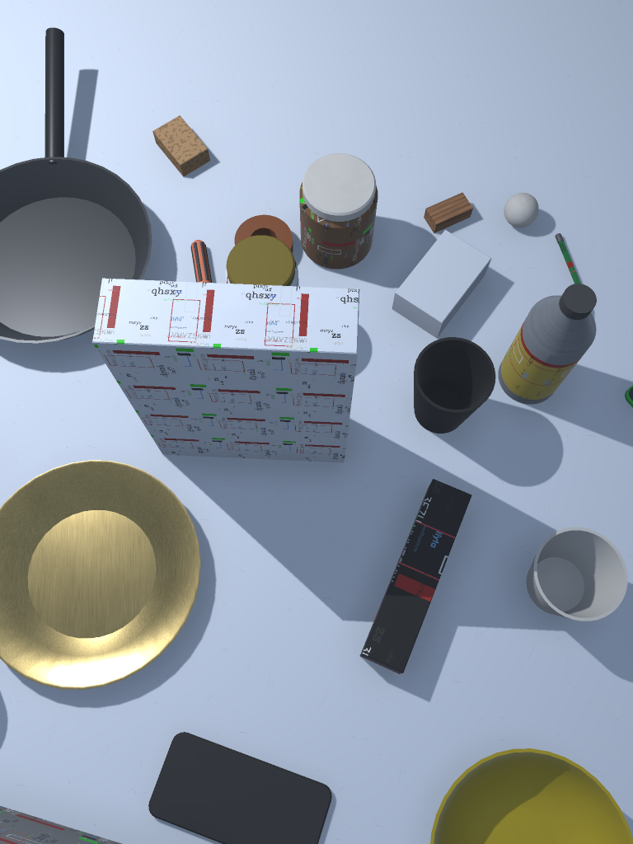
Q1. Estimate the camera's range to the ball at x=521, y=209. (in inches) Round it. Tell me briefly.
A1. Close to 36 in.

Q2. Straight-line distance, the box at x=234, y=365 to the ball at x=521, y=209, in inches? Round it. Tell me briefly.
A2. Around 19 in, point to point.

Q3. the depth at the spot at x=414, y=75, in inches? Round it. Tell me briefly.
A3. It's about 40 in away.

Q4. Please tell me the depth of the box at x=234, y=365 as seen from the camera. (in inches) Round it. Tell me briefly.
A4. Looks like 24 in.

Q5. Where along the depth axis is the spot at x=232, y=88, counting from the camera, in inches? Round it. Tell me briefly.
A5. 40 in.

